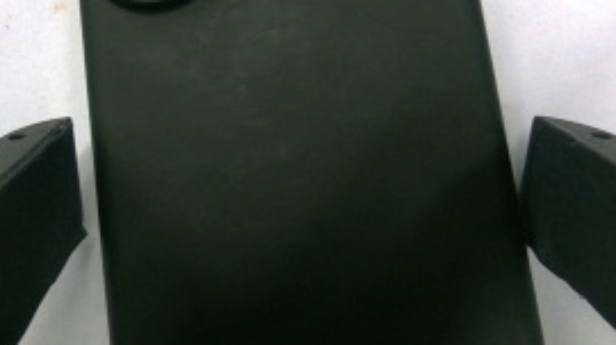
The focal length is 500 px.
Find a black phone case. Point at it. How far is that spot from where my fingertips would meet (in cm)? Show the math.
Where the fingertips would meet: pixel (300, 136), depth ≈ 11.4 cm
Black phone case: pixel (313, 236), depth ≈ 9.7 cm
Forward = object depth - fingertip depth = 9.7 - 11.4 = -1.7 cm
Right of the fingertips ≈ 0.1 cm
Down from the fingertips ≈ 1.9 cm
Total distance = sqrt(forward^2 + right^2 + down^2) = sqrt((-1.7)^2 + 0.1^2 + 1.9^2) = 2.6 cm
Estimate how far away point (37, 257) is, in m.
0.074
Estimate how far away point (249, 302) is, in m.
0.097
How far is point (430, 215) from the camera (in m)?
0.096
